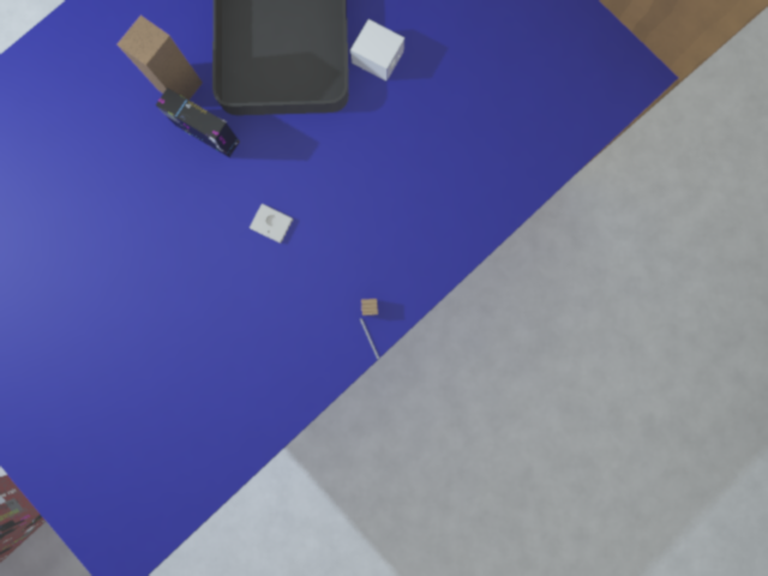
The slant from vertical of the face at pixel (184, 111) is 90 deg.
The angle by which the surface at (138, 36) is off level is 0 deg.
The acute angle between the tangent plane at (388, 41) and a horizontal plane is 0 deg.
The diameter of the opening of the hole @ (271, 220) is 2 cm.
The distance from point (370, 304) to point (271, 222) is 25 cm.
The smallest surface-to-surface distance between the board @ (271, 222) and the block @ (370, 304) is 19 cm.
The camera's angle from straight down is 6 deg.
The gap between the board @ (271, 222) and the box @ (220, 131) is 12 cm.
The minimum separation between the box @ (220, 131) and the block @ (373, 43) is 27 cm.
